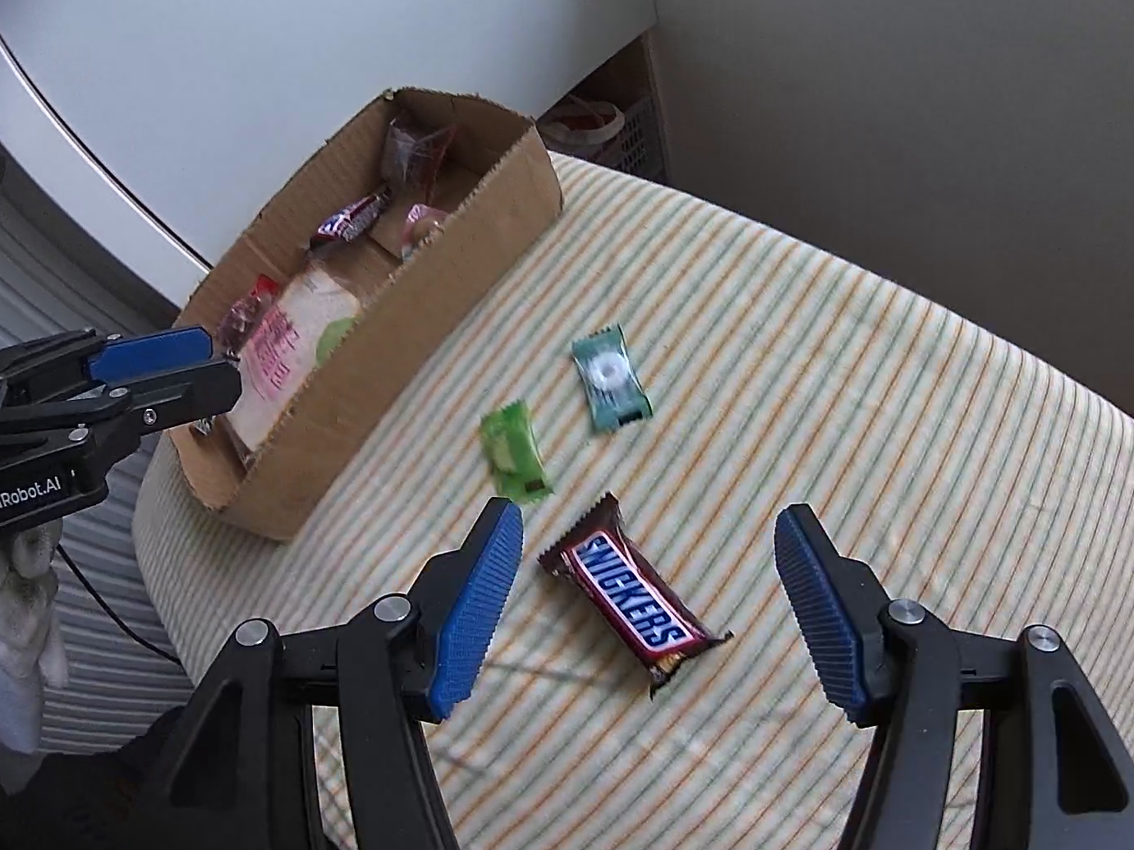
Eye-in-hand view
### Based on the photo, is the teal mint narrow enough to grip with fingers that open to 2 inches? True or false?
true

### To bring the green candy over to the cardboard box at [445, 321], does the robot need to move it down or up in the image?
up

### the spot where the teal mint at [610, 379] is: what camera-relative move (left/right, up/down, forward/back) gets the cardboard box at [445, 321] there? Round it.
4 inches right; 1 inch down; 1 inch back

